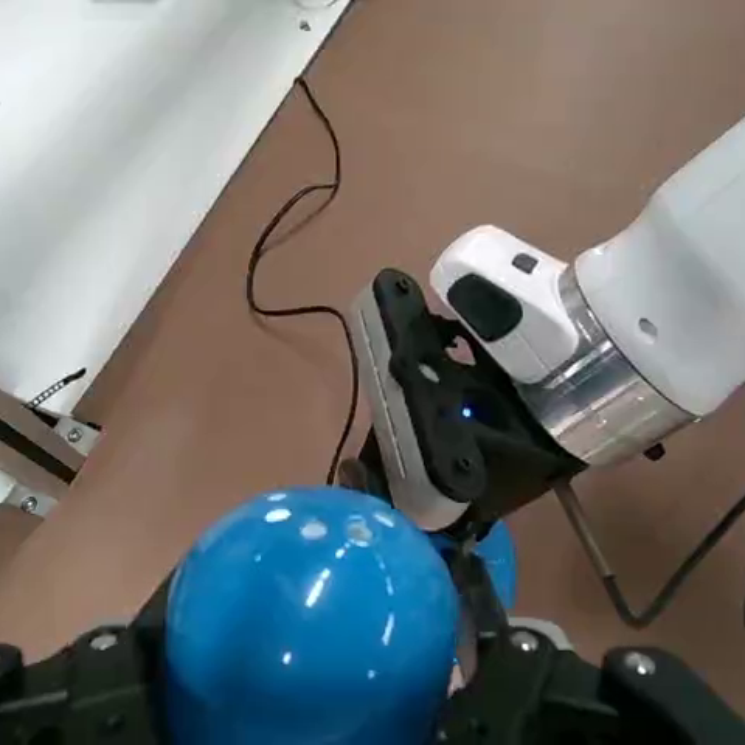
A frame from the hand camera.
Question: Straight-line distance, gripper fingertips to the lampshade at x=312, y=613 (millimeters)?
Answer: 47 millimeters

